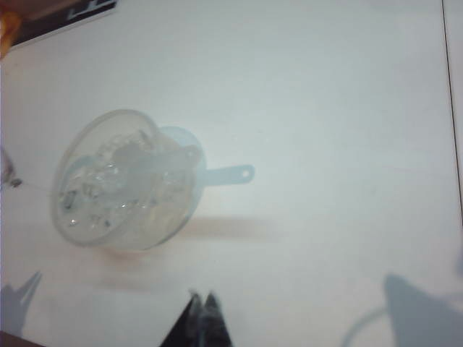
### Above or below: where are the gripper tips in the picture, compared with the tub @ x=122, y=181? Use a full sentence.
In the picture, the gripper tips are below the tub @ x=122, y=181.

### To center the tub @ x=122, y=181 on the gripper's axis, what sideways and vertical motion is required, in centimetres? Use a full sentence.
To center the tub @ x=122, y=181 on the tool axis, the gripper moves 11.5 centimeters left and 10.9 centimeters down.

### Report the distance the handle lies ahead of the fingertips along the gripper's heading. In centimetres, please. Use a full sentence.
In the gripper's forward direction, the gap from the tips to the handle measures 24.8 centimeters.

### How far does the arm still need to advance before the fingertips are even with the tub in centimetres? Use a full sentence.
For the fingertips to be even with the tub, the arm must advance 22.7 centimeters.

